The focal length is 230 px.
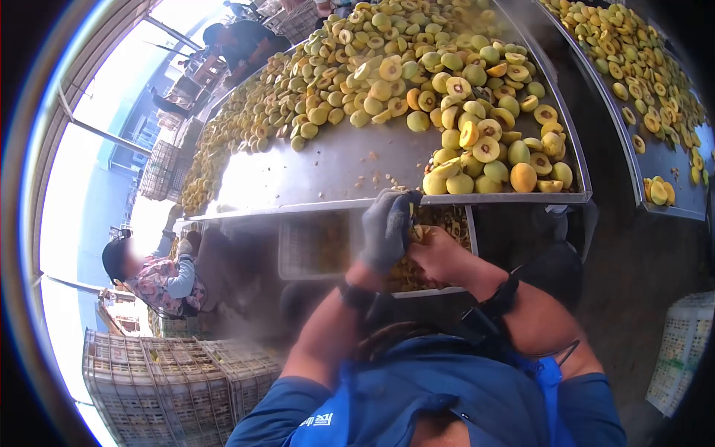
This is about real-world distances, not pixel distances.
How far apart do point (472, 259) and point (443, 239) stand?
5.3 cm

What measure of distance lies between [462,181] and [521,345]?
13.74 inches

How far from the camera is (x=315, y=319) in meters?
0.358

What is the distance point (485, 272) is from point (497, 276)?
0.021 meters

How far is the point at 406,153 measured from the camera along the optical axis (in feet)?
1.842

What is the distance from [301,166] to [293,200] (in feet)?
0.385

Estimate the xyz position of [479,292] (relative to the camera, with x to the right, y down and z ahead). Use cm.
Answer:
(15.2, 9.5, 30.8)

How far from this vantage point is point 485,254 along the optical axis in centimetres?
68.3

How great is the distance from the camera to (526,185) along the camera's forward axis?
38.3cm

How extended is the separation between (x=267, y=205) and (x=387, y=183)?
18.11 inches

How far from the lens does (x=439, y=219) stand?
76.0 cm

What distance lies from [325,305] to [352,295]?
0.183 feet

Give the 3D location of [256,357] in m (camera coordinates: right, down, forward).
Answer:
(-0.510, 0.546, 0.755)

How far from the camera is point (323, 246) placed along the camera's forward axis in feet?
3.277

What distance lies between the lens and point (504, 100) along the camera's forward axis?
1.436 feet

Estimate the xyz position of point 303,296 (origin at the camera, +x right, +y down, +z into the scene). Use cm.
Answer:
(-18.6, 17.1, 53.8)

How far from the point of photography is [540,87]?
1.376ft

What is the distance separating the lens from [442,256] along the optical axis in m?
0.327
